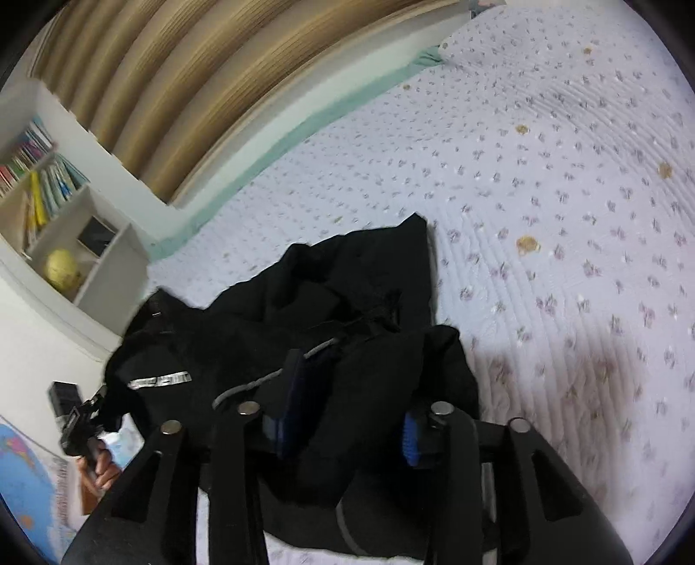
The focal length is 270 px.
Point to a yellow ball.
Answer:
(63,268)

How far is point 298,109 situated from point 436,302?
32.17 inches

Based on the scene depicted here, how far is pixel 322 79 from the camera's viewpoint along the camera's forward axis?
2.123 ft

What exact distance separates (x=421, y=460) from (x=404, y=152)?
465 mm

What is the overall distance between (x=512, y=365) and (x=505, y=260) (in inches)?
3.82

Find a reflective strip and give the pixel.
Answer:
[161, 381]

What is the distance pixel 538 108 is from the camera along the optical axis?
24.8 centimetres

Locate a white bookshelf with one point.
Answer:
[65,209]

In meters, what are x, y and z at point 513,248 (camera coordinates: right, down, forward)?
(0.155, -0.037, 0.210)

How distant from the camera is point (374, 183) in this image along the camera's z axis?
1.390 feet

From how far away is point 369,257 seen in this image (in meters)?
0.300

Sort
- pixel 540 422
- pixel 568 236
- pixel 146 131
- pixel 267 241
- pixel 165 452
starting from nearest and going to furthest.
pixel 165 452 < pixel 540 422 < pixel 568 236 < pixel 267 241 < pixel 146 131

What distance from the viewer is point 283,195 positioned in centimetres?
65.0

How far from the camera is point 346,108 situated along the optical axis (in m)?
0.671

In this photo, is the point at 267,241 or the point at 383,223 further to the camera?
the point at 267,241

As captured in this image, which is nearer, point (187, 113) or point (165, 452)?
point (165, 452)

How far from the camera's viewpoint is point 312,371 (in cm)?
10.5

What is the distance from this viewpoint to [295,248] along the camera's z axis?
30.9 cm

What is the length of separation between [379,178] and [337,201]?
0.294 ft

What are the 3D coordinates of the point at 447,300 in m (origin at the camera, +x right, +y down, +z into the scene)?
(0.094, 0.011, 0.235)
